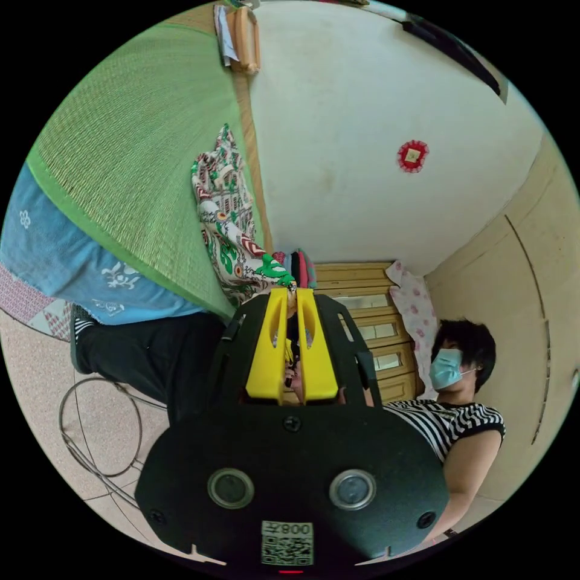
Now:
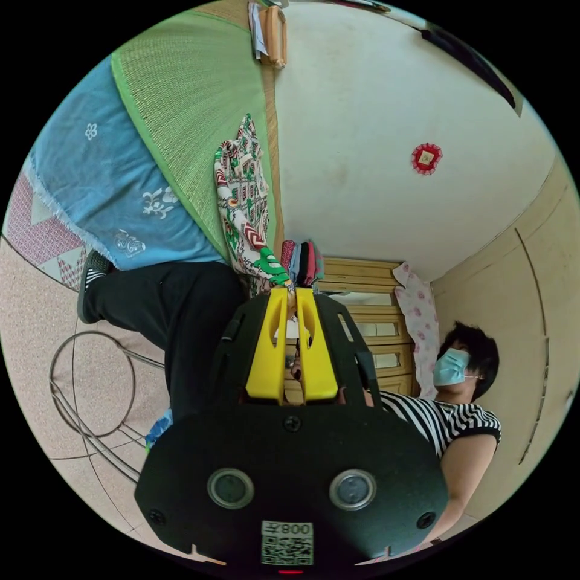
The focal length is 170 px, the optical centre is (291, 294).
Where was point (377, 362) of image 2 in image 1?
[378, 364]
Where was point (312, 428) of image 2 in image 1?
on the gripper
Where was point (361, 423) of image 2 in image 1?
on the gripper
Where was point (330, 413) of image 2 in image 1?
on the gripper
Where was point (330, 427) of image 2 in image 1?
on the gripper
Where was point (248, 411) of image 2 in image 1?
on the gripper
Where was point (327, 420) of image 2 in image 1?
on the gripper
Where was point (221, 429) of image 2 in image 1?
on the gripper
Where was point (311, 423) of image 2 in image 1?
on the gripper
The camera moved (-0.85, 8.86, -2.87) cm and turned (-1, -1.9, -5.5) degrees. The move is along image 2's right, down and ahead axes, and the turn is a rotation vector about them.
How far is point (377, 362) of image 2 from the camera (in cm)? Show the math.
In image 1: (378, 364)
Lens distortion: too large to triangulate
Depth by eye ~ 168.7 cm
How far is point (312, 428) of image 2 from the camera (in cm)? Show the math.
In image 1: it moves with the camera, so can't triangulate
Depth by eye ~ 4.5 cm
